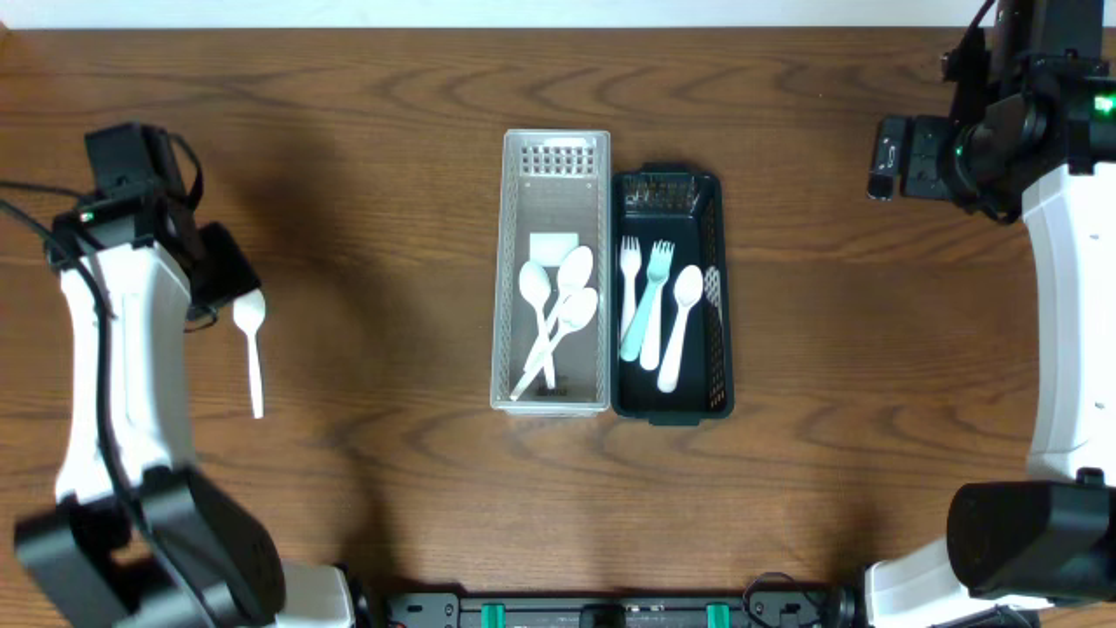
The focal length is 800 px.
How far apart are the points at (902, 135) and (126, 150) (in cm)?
60.9
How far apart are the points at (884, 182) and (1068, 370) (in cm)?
26.6
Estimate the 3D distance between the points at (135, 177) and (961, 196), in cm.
63.6
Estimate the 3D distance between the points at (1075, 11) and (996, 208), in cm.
17.3
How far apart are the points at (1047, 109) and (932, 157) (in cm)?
17.2
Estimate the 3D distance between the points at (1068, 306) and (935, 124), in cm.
23.9
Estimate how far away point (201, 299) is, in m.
0.69
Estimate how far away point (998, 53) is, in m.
0.55
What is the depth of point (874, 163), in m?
0.66
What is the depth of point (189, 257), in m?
0.57
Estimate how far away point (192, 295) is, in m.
0.67
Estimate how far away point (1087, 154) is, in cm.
44.4
